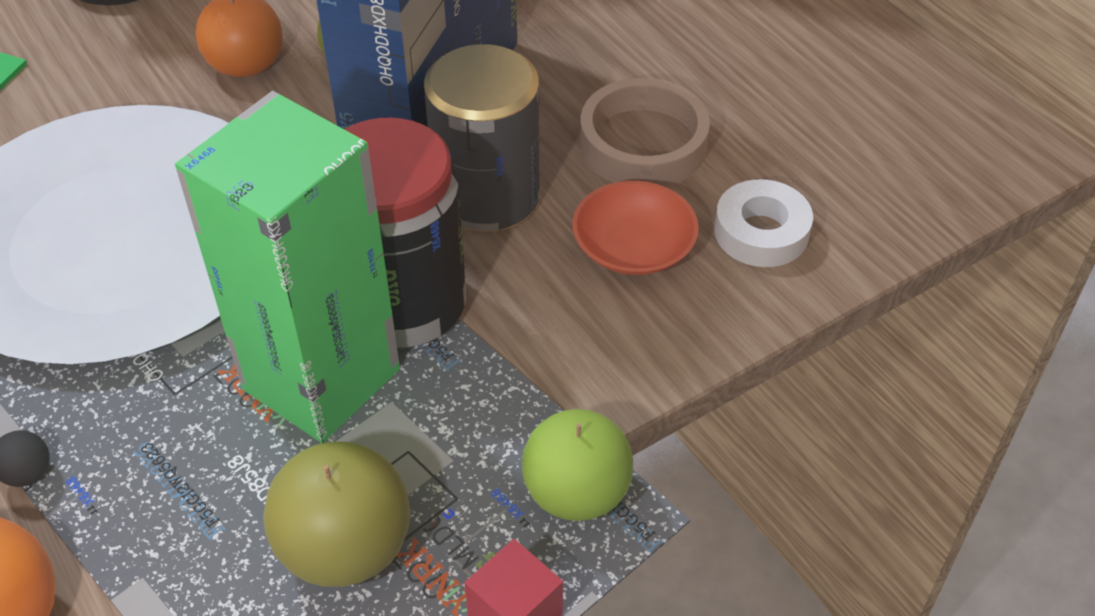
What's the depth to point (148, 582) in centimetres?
73.3 centimeters or so.
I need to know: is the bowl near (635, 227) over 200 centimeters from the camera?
No
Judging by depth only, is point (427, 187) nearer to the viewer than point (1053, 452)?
Yes
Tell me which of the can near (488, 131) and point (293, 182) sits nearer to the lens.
Going with point (293, 182).
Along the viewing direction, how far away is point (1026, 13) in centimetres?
95.6 centimeters from the camera.
